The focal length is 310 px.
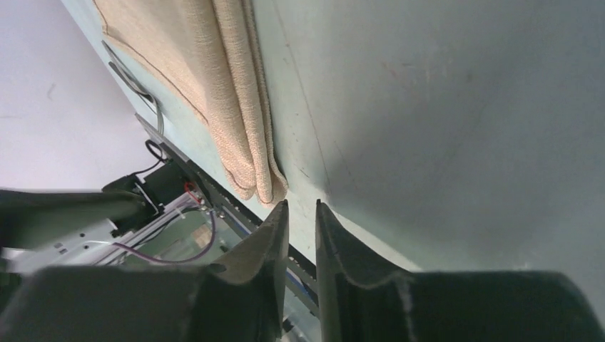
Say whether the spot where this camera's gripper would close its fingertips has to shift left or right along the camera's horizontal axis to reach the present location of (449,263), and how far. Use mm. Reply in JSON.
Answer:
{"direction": "right", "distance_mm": 49}

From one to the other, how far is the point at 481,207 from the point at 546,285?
47mm

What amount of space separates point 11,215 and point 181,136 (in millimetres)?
259

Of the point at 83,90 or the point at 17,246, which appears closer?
the point at 17,246

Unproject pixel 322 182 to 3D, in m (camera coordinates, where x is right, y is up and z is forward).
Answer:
(0.008, -0.005, 0.141)

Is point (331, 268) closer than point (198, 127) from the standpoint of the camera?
Yes

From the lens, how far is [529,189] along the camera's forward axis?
6.3 centimetres

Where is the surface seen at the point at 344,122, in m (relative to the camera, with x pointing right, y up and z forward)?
(0.013, 0.016, 0.099)

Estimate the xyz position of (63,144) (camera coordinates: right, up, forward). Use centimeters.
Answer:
(-54.5, 5.9, 68.5)

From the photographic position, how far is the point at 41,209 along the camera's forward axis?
0.448ft

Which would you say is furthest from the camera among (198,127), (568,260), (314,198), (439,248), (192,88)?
(198,127)

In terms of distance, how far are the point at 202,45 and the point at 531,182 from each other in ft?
0.351

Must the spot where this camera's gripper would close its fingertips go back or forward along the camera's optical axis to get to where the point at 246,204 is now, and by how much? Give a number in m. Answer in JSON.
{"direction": "forward", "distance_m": 0.169}

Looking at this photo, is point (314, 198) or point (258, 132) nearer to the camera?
point (258, 132)

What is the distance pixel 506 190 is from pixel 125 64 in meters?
0.442

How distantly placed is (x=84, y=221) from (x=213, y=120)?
0.085 meters

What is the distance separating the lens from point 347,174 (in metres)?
0.118

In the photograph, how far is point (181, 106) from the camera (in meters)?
0.280

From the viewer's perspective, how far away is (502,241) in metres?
0.077

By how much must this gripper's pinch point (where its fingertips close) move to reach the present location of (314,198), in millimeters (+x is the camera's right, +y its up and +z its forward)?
(7, 3, 11)

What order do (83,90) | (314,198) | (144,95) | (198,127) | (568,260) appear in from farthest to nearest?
(83,90) → (144,95) → (198,127) → (314,198) → (568,260)

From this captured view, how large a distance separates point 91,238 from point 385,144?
1.649 feet

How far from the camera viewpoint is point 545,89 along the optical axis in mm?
50

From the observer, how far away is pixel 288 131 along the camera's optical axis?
0.445 feet

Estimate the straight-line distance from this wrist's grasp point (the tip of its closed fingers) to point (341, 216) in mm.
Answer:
20

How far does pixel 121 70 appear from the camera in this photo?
0.425 metres

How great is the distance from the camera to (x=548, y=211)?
0.062m
